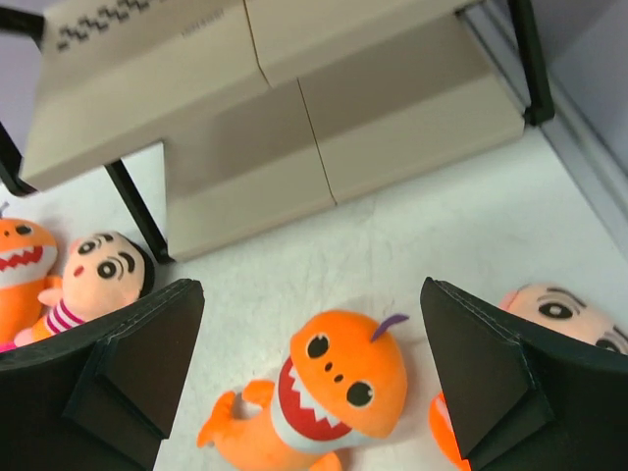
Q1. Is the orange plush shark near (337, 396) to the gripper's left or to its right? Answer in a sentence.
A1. Aligning the TCP with the orange plush shark near (337, 396) requires a shift to the right.

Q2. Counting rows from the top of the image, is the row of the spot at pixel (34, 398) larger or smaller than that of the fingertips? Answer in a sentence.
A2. The row number is larger for the spot at pixel (34, 398).

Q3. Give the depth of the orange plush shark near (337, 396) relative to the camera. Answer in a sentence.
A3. The orange plush shark near (337, 396) has a depth from the camera of 31.3 cm.

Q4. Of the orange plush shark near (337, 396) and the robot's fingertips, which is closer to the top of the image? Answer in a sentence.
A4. The robot's fingertips are closer to the top edge than the orange plush shark near (337, 396).

